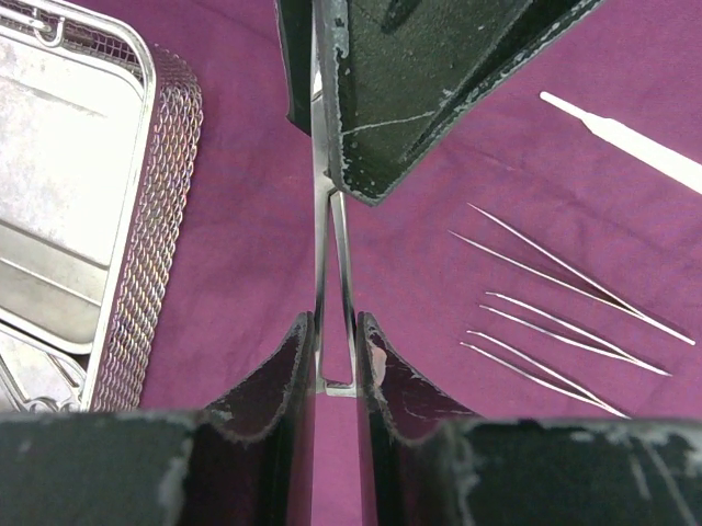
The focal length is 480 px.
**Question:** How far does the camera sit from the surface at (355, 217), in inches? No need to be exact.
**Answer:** Roughly 10 inches.

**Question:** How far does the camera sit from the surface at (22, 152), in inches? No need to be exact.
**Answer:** Roughly 12 inches.

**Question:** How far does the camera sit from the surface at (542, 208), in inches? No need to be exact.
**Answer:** Roughly 9 inches.

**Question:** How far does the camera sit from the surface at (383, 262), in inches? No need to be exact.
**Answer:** Roughly 10 inches.

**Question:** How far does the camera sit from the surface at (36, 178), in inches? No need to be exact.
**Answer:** Roughly 12 inches.

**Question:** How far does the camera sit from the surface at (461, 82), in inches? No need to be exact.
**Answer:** Roughly 3 inches.

